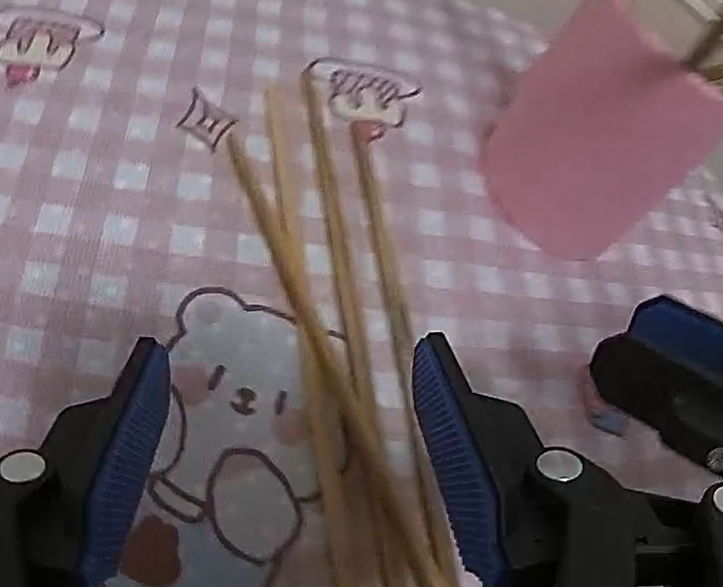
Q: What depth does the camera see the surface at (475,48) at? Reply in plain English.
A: The camera is separated from the surface at (475,48) by 32.5 centimeters.
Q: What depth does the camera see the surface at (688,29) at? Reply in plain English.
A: The camera is separated from the surface at (688,29) by 40.4 centimeters.
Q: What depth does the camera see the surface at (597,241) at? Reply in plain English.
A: The camera is separated from the surface at (597,241) by 26.2 centimeters.
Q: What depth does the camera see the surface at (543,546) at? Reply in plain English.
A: The camera is separated from the surface at (543,546) by 7.4 centimeters.
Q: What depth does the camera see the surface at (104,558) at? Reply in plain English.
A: The camera is separated from the surface at (104,558) by 7.5 centimeters.
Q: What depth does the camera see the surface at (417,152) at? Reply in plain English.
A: The camera is separated from the surface at (417,152) by 26.9 centimeters.
